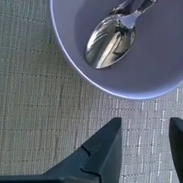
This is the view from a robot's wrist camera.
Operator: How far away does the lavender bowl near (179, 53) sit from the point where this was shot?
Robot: about 218 millimeters
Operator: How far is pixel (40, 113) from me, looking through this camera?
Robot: about 242 millimeters
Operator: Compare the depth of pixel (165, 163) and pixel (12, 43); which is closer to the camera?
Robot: pixel (12, 43)
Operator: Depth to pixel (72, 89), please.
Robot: about 251 millimeters
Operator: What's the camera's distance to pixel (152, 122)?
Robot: about 280 millimeters
